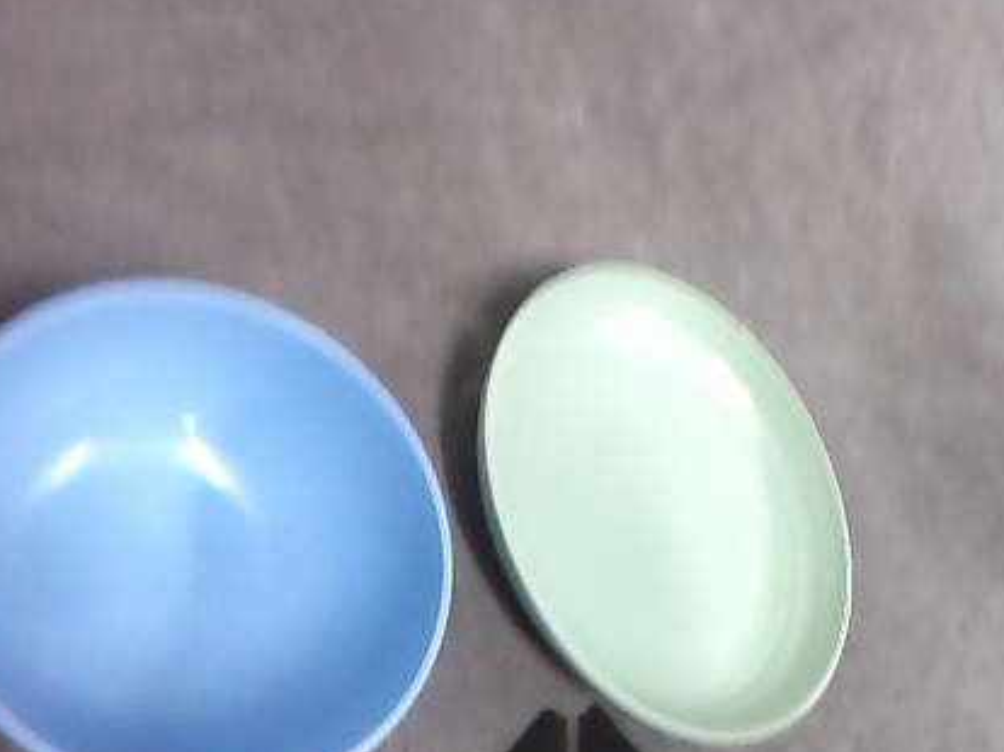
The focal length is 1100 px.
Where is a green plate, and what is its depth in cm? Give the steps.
Location: (655, 464)
Opposite edges: (553, 279), (777, 728)
Size in the image = √((777 - 553)² + (728 - 279)²) = 502 px
Real size ≈ 19.8 cm
Distance = focal length × real size / size in the image = 1100 × 19.8 / 502 = 43.4 cm
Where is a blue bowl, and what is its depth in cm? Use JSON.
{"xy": [180, 559], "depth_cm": 32.2}
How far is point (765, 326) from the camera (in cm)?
56.4
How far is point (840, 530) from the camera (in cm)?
49.9
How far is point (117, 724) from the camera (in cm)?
28.5
